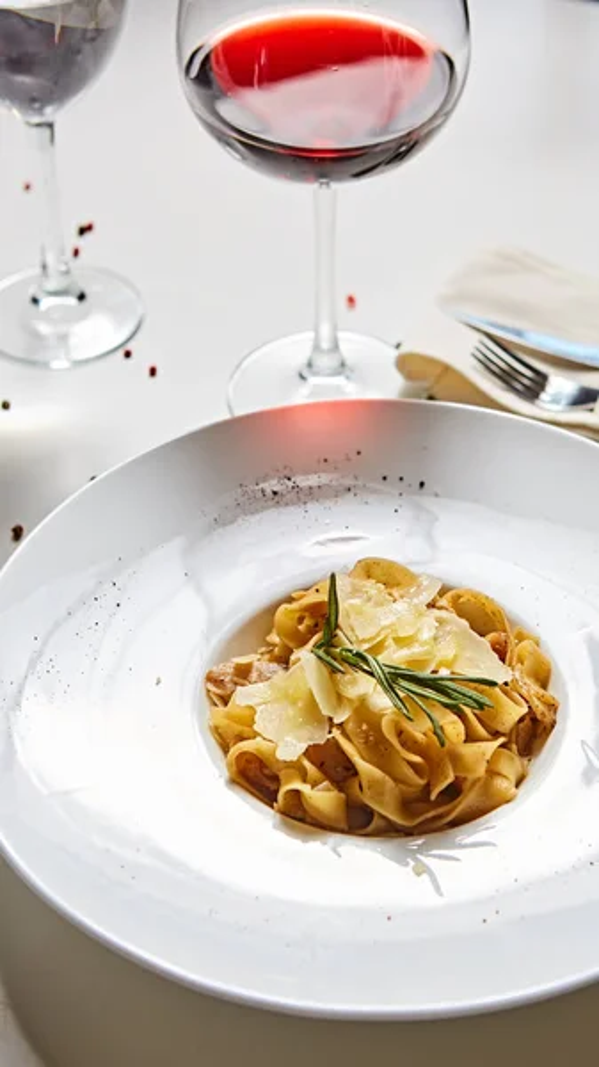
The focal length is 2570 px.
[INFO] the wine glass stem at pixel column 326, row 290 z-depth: 995 millimetres
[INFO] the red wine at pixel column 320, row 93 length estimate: 95 millimetres
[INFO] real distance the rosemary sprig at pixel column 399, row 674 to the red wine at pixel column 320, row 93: 227 millimetres
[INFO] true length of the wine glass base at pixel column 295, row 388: 66 millimetres
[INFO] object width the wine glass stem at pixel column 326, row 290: 7 millimetres
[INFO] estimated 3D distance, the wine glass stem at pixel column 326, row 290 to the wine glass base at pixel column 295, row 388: 46 millimetres
